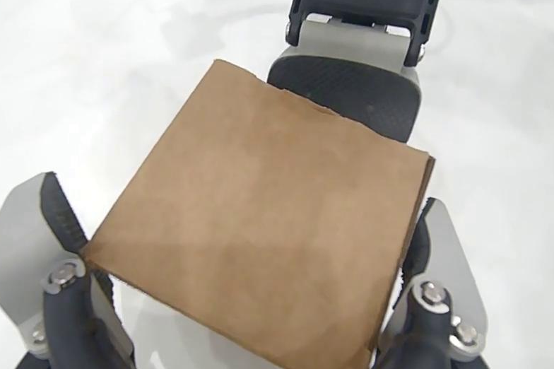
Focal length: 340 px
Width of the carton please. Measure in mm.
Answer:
80mm, roughly.
